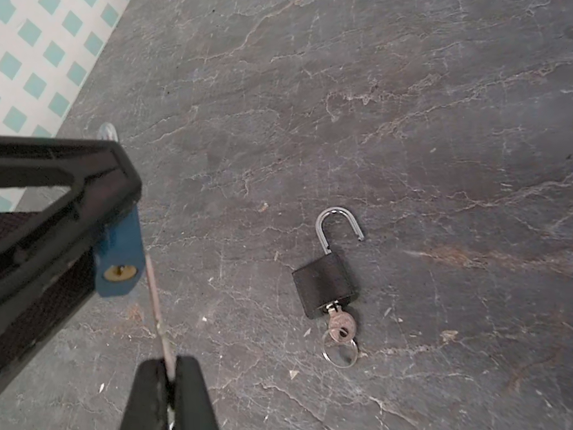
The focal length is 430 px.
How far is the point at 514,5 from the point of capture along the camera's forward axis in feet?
1.057

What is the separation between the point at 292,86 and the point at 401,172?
126 millimetres

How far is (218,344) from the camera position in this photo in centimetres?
32.1

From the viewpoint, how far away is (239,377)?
1.001ft

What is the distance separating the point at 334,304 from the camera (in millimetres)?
288

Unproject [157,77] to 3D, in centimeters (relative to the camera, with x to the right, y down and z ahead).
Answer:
(-15.5, -15.6, 49.4)

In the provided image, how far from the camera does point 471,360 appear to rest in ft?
0.850

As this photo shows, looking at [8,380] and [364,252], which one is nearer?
[8,380]

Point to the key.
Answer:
(156, 303)

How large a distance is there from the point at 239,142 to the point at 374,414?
0.215 meters

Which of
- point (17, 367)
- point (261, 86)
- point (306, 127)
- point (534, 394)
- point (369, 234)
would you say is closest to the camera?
point (17, 367)

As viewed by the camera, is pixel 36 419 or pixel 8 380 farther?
pixel 36 419

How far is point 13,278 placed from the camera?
70 millimetres

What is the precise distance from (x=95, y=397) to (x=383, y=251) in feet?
0.814

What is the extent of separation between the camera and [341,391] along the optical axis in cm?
27.7

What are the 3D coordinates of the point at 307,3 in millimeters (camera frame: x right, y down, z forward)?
(19, -193, 418)

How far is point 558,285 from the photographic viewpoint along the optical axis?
25.7 centimetres

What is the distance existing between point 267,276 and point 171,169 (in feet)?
0.513
